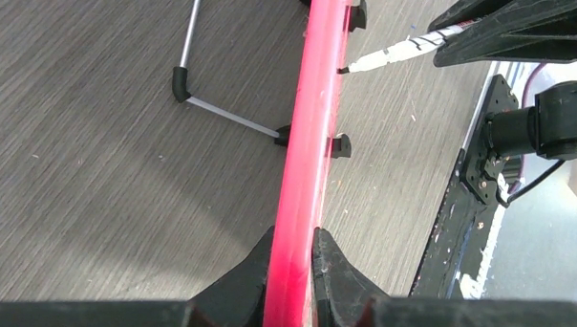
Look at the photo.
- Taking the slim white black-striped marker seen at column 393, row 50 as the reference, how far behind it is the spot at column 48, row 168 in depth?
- 36 mm.
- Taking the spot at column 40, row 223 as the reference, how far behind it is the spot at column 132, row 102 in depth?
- 42 mm.
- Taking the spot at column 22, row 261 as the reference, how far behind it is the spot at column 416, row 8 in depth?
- 269 mm.
